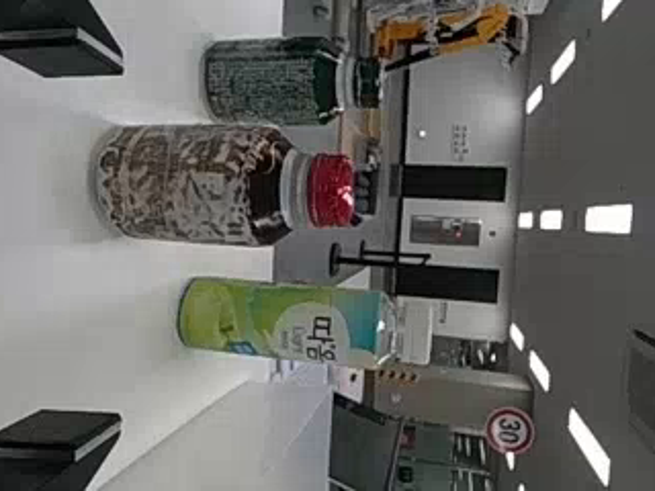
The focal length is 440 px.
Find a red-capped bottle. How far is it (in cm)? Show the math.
Pixel: (203, 185)
Endpoints: (225, 125), (225, 244)
Apparent size = 244 - 125 = 119 px
Actual size ≈ 6.1 cm
Distance = focal length * actual size / apparent size = 440 * 6.1 / 119 = 22.6 cm
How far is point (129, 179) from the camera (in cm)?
22.5
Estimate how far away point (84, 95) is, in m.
0.229
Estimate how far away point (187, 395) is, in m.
0.344
